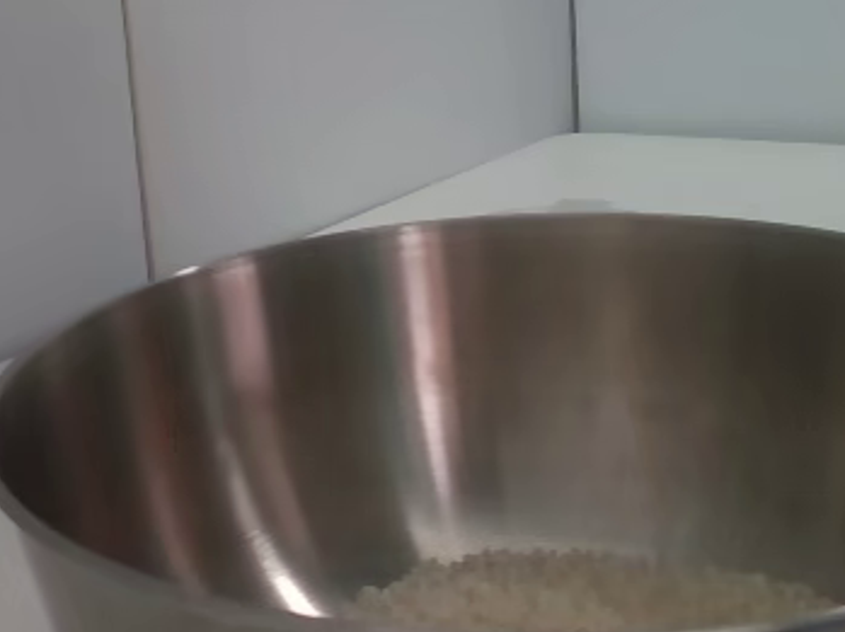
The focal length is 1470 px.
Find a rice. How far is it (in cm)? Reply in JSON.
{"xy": [495, 592], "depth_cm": 36.9}
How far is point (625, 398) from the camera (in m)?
0.38
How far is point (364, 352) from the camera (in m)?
0.39
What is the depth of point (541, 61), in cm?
92.0
